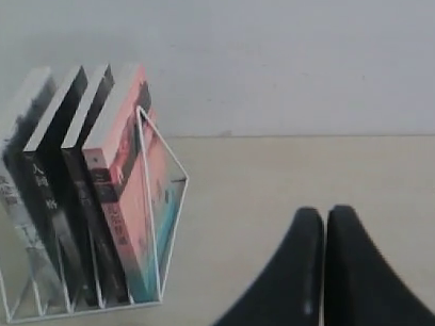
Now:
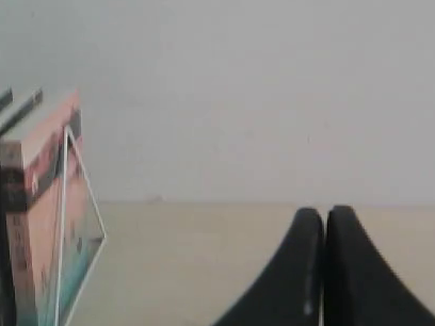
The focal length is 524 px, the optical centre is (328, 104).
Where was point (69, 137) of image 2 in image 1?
[142, 114]
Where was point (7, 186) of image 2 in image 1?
[98, 184]
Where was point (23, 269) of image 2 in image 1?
[124, 243]
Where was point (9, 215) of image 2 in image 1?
[104, 205]
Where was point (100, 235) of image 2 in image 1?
[183, 177]
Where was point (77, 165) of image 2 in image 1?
[152, 132]
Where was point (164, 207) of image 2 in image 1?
[235, 141]
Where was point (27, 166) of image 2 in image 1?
[110, 165]
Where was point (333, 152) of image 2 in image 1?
[391, 87]
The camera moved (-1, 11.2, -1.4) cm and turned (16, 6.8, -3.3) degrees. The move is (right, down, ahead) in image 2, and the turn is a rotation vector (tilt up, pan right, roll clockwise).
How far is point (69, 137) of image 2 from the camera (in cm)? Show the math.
Match in image 1: (142, 114)
Lens distortion: small
Corrected for the turn = (142, 114) rotated by (-16, -6.8, 3.3) degrees = (53, 256)
Shift in y = 256 - 137 = 119 px
Pixels from centre = 256 - 104 = 152 px
Depth = (focal length · move down - pixels from centre · move ahead) / shift = (524 · 11.2 - 152 · (-1.4)) / 119 = (5868.8 - (-212.8)) / 119 = 6081.6 / 119 = 51.1 cm
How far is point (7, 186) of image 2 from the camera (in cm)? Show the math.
Match in image 1: (98, 184)
Lens distortion: small
Corrected for the turn = (98, 184) rotated by (-16, -6.8, 3.3) degrees = (-15, 338)
Shift in y = 338 - 186 = 152 px
Pixels from centre = 338 - 104 = 234 px
Depth = (focal length · move down - pixels from centre · move ahead) / shift = (524 · 11.2 - 234 · (-1.4)) / 152 = (5868.8 - (-327.6)) / 152 = 6196.4 / 152 = 40.8 cm
